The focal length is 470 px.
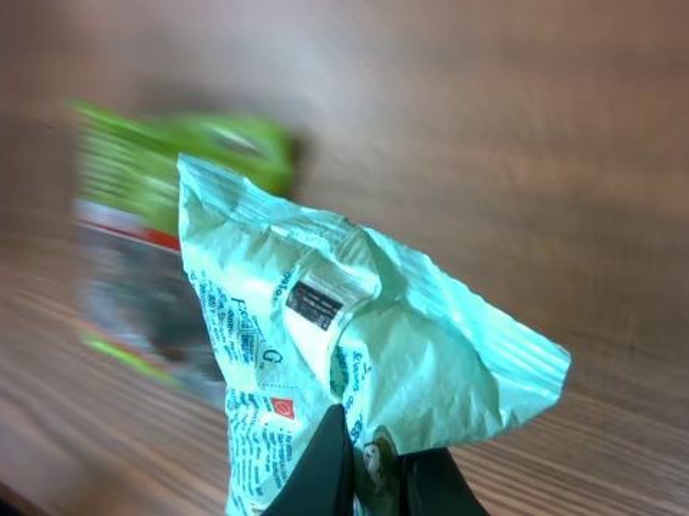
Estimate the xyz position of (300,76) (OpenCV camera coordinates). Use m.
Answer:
(-0.022, -0.093, 0.239)

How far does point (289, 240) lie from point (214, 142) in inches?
6.74

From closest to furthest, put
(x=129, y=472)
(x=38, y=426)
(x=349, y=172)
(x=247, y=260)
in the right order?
(x=247, y=260) < (x=349, y=172) < (x=129, y=472) < (x=38, y=426)

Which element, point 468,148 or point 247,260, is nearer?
point 247,260

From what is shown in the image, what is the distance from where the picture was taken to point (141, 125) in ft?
0.884

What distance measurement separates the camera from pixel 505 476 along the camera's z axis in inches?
8.37

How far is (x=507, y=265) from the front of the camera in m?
0.200

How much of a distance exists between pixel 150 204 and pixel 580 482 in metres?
0.261

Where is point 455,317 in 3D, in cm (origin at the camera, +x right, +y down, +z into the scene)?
(2.1, 1.1, 8.6)

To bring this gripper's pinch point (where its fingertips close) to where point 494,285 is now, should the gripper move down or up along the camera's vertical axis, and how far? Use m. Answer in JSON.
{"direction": "up", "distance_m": 0.022}

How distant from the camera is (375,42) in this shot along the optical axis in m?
0.216

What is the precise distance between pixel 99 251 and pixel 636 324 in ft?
0.951

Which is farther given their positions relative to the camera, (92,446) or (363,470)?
(92,446)

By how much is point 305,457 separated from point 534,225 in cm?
15.6

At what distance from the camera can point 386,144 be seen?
0.725ft

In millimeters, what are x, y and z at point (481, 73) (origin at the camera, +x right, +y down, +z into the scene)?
(59, -79, 195)

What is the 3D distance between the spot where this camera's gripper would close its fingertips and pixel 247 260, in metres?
0.044

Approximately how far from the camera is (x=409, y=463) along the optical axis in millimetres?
70

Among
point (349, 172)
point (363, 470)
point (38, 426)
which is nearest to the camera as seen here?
point (363, 470)

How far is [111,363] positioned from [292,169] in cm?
21.1

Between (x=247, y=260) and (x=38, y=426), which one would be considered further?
(x=38, y=426)

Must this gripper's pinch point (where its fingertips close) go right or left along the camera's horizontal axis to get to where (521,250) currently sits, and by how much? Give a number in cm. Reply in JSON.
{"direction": "right", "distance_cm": 7.0}

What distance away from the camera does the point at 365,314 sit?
0.277 ft

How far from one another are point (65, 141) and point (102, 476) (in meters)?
0.254

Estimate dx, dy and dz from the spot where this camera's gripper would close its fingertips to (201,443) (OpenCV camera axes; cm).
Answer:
(-10.0, 8.7, 21.8)

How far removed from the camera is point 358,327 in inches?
3.26

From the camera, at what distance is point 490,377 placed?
0.080 m
